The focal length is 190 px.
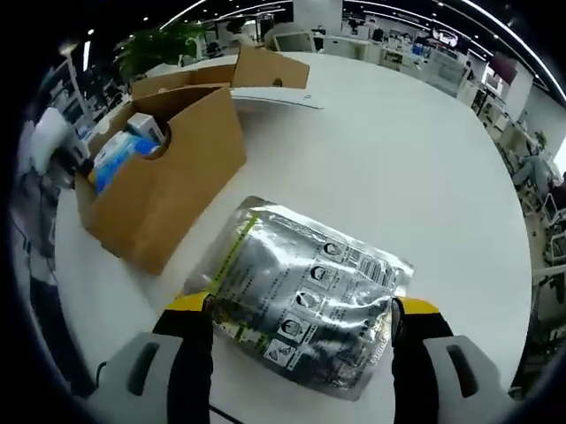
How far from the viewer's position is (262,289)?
0.124m

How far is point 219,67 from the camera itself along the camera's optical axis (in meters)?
0.251

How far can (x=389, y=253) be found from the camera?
0.138 m

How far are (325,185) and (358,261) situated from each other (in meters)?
0.080

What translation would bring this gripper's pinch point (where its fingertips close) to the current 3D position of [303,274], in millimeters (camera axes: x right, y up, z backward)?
(-5, 12, -2)

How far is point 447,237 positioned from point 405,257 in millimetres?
62

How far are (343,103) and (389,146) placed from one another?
0.423ft

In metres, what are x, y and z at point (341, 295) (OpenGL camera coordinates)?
(0.033, -0.058, -0.120)

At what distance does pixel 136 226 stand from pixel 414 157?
0.303 m

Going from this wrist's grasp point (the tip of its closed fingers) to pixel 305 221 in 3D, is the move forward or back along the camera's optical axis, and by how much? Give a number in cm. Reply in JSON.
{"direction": "forward", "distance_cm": 2.7}

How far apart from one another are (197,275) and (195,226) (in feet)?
0.156

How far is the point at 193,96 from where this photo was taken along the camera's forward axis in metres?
0.140

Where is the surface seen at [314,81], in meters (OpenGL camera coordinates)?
(0.045, 0.305, -0.349)

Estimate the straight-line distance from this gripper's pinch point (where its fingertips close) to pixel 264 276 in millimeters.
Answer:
34

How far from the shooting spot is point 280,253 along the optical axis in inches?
5.46

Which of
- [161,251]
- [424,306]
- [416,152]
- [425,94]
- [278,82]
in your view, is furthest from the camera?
[425,94]

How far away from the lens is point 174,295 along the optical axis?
12.3cm

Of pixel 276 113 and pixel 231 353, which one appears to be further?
pixel 276 113

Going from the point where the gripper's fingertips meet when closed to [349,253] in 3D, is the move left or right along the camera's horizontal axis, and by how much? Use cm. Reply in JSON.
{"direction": "right", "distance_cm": 3.1}

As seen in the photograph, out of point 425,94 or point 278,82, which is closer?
point 278,82

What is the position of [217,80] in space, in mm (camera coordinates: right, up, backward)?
(-150, 258, -269)

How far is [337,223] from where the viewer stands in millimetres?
154

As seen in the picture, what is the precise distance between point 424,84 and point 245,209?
81.7cm

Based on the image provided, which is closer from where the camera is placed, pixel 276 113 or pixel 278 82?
pixel 278 82

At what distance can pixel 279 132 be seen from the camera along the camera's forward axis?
8.93 inches

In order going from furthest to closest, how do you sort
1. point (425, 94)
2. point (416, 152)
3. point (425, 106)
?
point (425, 94)
point (425, 106)
point (416, 152)

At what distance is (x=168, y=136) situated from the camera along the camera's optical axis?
0.098m
